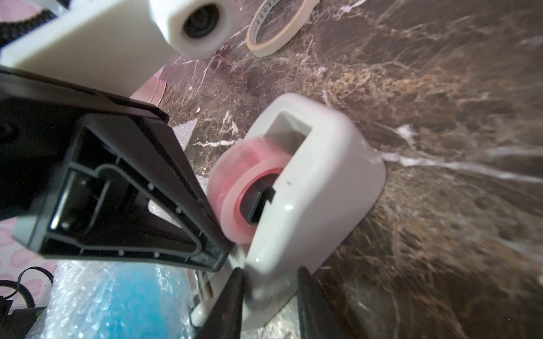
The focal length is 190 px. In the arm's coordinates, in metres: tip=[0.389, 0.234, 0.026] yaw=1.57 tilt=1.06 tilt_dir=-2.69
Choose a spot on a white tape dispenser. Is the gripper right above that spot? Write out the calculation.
White tape dispenser: pixel (318, 187)
Where the gripper would land: (270, 278)
Offset right in the picture ≈ 0.039 m
Offset up in the picture ≈ 0.030 m
Picture right, in the arm's axes = (cos(yaw), sin(yaw)) = (cos(1.57), sin(1.57)) = (0.001, 1.000)
Picture up, in the arm's axes = (-sin(yaw), cos(yaw)) = (-1.000, 0.001)
Move = offset right × picture right + offset up × picture up = 0.039 × (0.001, 1.000) + 0.030 × (-1.000, 0.001) = (-0.030, 0.039) m
Target = tip + move = (0.389, 0.234) + (-0.030, 0.039) = (0.359, 0.273) m
Length of the move = √((-0.030)² + 0.039²) = 0.049 m
Lined up (within 0.02 m)? 0.049 ≥ 0.02, so no
